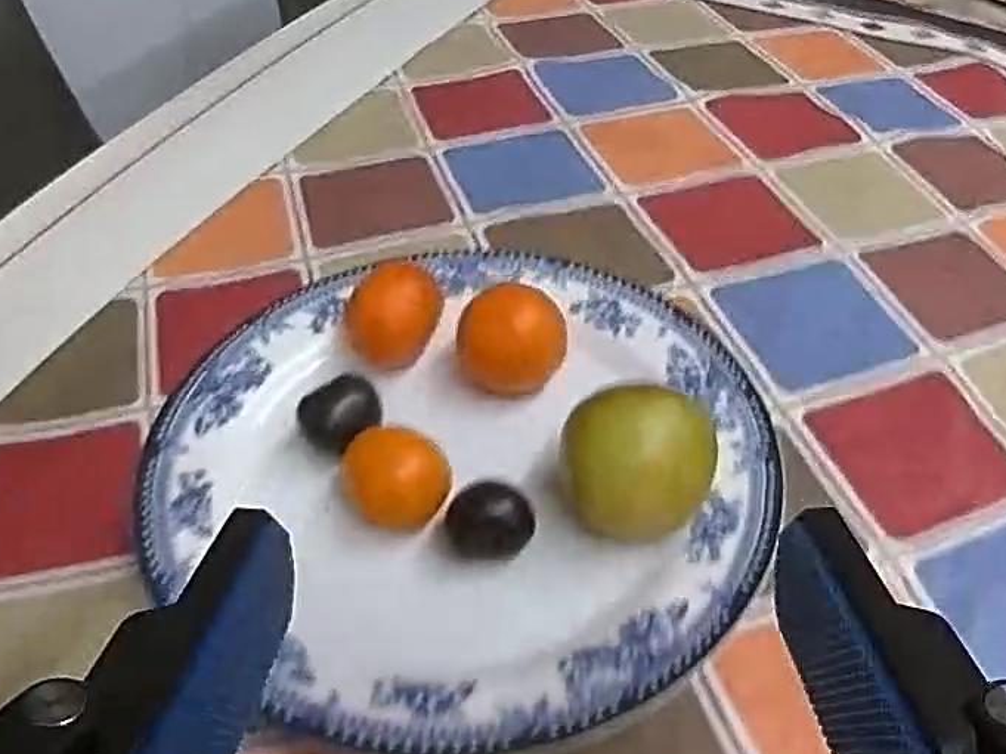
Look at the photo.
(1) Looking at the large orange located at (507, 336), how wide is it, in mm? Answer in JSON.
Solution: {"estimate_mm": 38}
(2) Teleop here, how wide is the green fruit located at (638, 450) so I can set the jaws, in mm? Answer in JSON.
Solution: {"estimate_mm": 46}
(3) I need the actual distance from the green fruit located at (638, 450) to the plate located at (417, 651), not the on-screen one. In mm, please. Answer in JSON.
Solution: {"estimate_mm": 89}
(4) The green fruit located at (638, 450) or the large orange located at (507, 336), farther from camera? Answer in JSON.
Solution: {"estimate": "large orange"}
